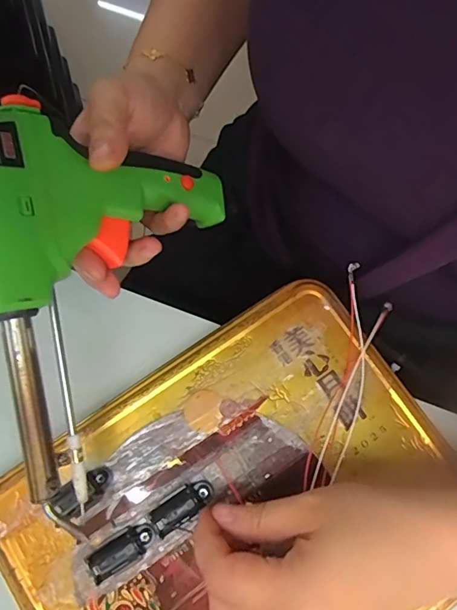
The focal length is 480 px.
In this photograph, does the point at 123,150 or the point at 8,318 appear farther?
the point at 123,150

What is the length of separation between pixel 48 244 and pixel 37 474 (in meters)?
0.10

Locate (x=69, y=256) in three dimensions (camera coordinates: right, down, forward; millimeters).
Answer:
(-72, -22, 216)

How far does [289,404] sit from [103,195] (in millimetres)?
153

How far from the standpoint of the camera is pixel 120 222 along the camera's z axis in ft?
0.79

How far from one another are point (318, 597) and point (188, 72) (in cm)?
28.9

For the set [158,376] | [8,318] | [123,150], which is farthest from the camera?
[158,376]

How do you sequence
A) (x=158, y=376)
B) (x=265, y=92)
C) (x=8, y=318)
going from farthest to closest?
1. (x=158, y=376)
2. (x=265, y=92)
3. (x=8, y=318)

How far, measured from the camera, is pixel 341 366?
11.02 inches

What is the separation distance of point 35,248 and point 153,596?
188 millimetres

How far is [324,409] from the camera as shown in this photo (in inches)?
10.78

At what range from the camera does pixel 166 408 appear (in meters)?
0.27

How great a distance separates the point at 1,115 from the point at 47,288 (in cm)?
7.4

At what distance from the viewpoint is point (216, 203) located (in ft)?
0.95

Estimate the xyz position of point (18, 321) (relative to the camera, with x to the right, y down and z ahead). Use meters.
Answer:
(-0.088, 0.007, 0.199)

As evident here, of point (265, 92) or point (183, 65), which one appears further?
point (183, 65)

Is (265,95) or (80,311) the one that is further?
(80,311)

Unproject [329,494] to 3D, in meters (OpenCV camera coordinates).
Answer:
(0.047, 0.088, 0.221)

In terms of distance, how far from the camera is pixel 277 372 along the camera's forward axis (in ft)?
0.91

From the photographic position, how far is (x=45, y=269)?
20.4 centimetres

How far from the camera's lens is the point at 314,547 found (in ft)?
0.65

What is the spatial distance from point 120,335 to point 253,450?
4.13 inches

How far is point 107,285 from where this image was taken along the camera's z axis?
24.1 cm
